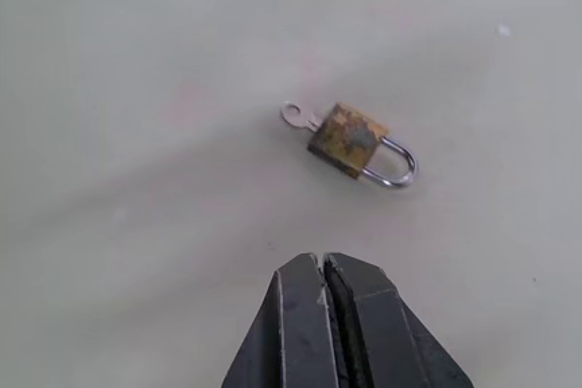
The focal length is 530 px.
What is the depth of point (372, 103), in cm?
21.5
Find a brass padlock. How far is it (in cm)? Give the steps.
Pixel: (346, 138)
Edges: (287, 102), (412, 179)
Size in pixels = √((412 − 287)² + (179 − 102)²) = 147 px
True size ≈ 5.7 cm
Distance from the camera = focal length × true size / size in pixels = 530 × 5.7 / 147 = 20.6 cm
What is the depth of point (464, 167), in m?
0.21
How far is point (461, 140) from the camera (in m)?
0.21
